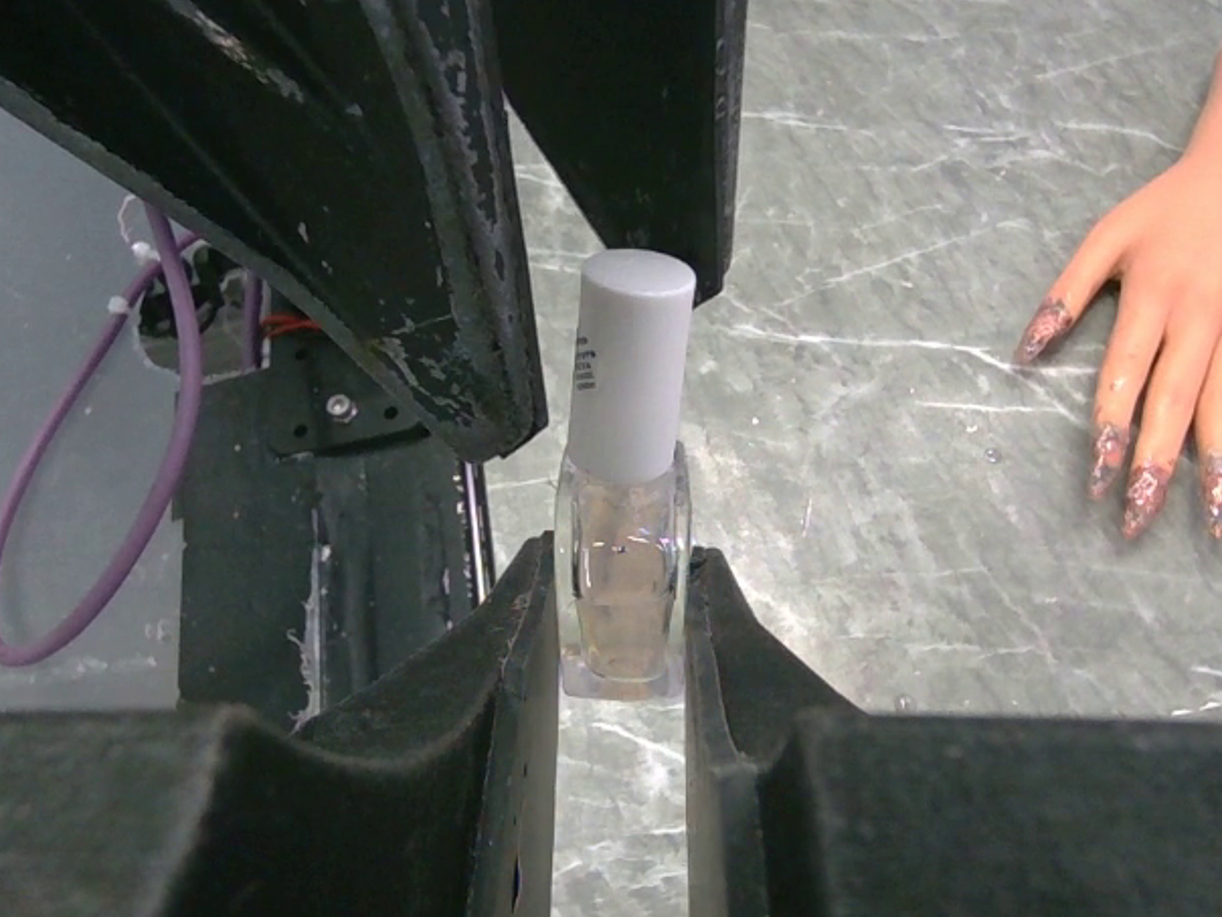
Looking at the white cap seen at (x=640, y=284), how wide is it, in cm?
1.5 cm
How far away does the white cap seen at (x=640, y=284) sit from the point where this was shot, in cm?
11.4 cm
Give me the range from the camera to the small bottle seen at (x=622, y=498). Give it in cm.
12.5 cm
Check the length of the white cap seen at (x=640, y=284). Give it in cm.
3.2 cm
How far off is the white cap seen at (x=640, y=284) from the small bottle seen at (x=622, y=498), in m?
0.031 m
